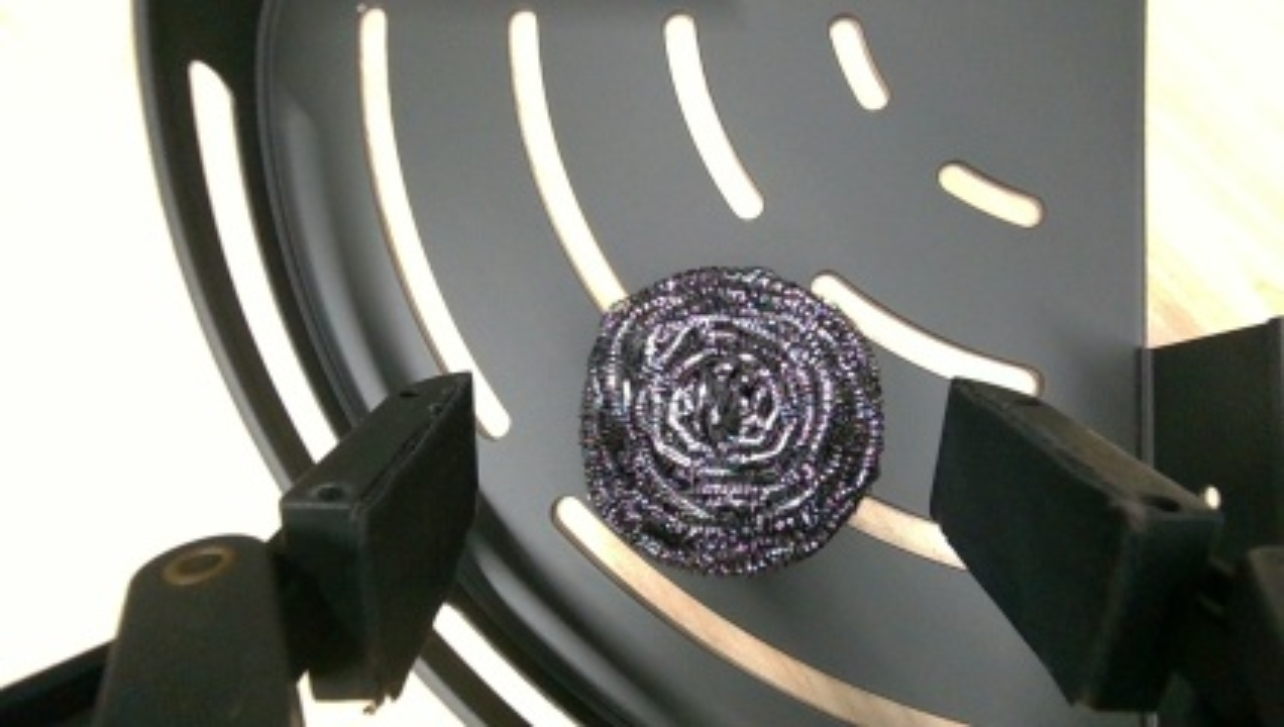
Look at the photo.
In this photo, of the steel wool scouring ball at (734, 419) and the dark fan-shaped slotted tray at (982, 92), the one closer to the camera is the steel wool scouring ball.
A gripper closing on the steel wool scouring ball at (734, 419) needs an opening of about 5cm.
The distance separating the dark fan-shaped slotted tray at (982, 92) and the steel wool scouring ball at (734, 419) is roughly 11cm.
